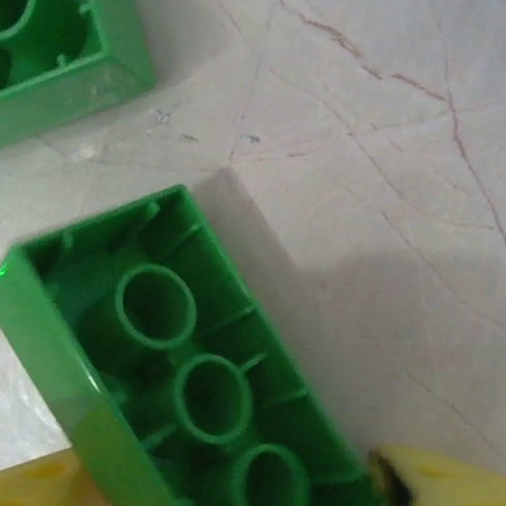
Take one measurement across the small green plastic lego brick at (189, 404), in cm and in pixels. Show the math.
True size ≈ 3.5 cm
Opposite edges: (87, 469), (281, 346)
Size in pixels = √((281 − 87)² + (469 − 346)²) = 230 px
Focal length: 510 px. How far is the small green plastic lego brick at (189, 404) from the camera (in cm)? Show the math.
Distance = focal length × true size / size in pixels = 510 × 3.5 / 230 = 7.8 cm
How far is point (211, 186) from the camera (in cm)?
9.4
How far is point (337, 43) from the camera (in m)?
0.09
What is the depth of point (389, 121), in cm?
8.7
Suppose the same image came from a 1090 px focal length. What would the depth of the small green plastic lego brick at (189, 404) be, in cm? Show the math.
Distance = focal length × true size / size in pixels = 1090 × 3.5 / 230 = 16.6 cm
